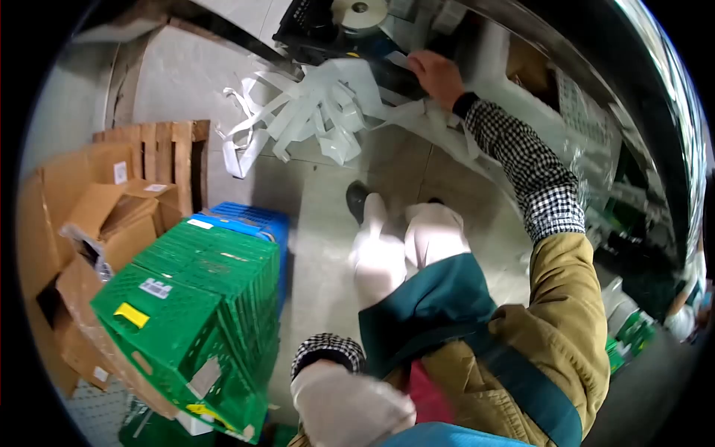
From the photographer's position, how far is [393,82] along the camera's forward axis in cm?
56.7

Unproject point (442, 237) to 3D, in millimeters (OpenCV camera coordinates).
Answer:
(170, 26, 524)

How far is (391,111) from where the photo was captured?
72.6 cm

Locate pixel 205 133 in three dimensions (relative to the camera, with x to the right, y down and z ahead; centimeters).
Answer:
(-71.7, -40.9, 75.8)

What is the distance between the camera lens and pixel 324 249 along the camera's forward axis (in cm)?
104.5

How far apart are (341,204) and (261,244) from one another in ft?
1.30

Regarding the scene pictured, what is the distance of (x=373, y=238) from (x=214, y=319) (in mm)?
406

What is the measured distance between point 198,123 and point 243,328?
823mm

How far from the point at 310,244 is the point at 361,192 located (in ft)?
1.14

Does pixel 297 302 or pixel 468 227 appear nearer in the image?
pixel 468 227

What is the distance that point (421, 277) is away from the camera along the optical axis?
48.5 centimetres

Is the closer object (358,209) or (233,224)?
(233,224)

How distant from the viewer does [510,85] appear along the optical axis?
0.34m

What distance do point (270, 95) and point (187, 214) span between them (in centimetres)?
63.3

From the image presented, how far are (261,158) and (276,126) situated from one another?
158mm

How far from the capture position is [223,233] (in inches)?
24.86

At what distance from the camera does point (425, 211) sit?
57.0 centimetres

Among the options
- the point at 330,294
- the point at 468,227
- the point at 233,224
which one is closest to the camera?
the point at 233,224

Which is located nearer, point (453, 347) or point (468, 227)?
point (453, 347)

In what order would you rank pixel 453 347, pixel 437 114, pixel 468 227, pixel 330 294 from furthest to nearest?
pixel 330 294 > pixel 468 227 > pixel 437 114 > pixel 453 347

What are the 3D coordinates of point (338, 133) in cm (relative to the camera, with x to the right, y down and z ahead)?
(-10.8, -32.2, 74.3)

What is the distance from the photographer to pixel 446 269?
490 millimetres

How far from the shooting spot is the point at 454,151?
0.86m
